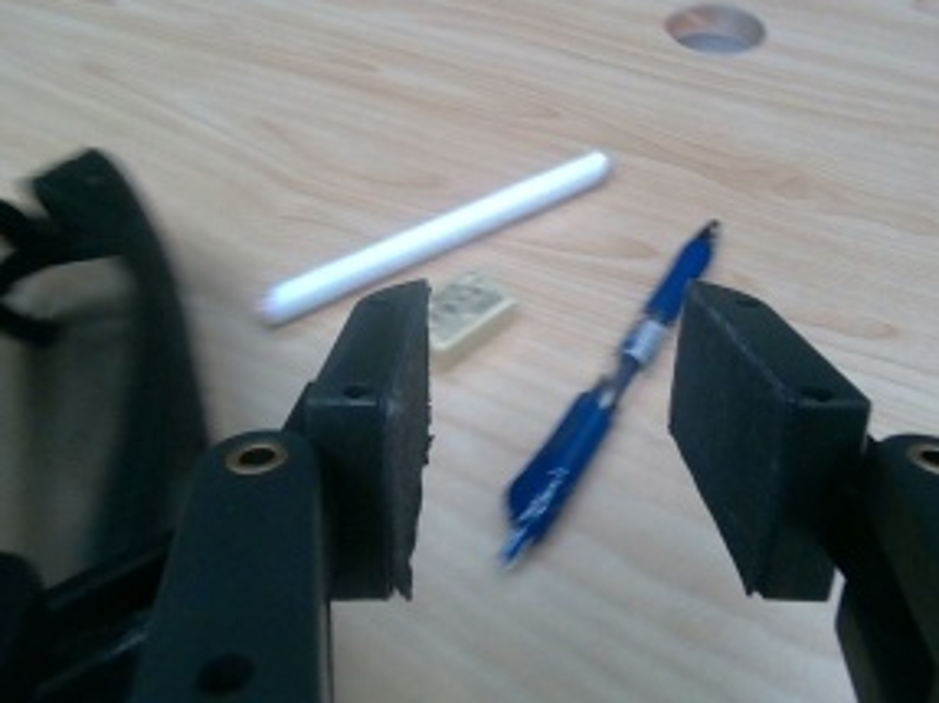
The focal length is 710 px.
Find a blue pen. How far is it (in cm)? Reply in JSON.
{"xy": [538, 492], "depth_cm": 19.7}
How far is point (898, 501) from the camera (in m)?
0.065
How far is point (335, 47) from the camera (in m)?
0.365
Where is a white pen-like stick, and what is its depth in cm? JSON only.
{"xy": [299, 295], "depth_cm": 24.6}
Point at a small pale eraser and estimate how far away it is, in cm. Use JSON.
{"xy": [472, 305], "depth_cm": 23.5}
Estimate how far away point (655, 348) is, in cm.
23.0
